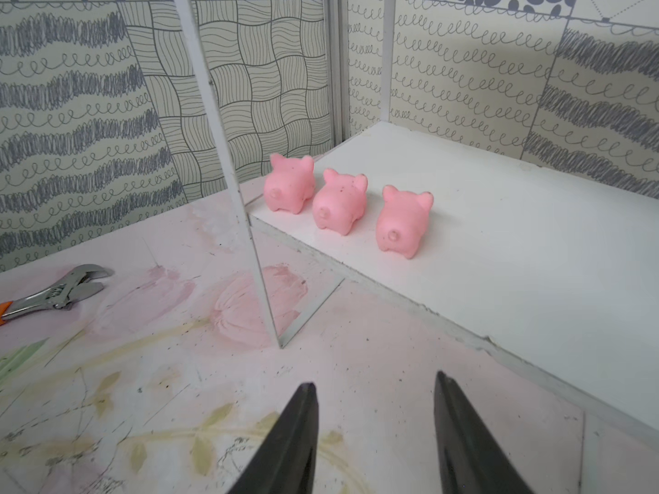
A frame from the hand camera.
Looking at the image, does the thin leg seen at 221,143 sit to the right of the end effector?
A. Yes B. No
B. No
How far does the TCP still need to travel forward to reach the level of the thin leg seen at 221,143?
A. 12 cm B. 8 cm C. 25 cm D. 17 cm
A. 12 cm
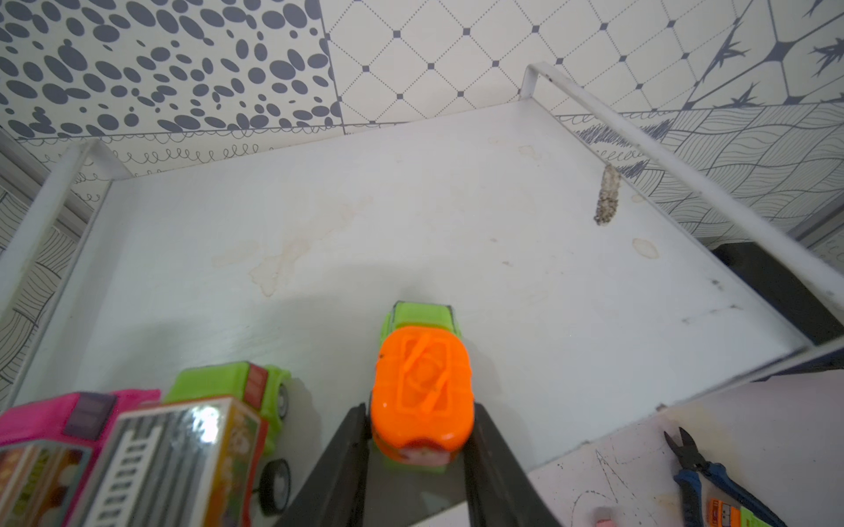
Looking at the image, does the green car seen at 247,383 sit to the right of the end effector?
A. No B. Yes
A. No
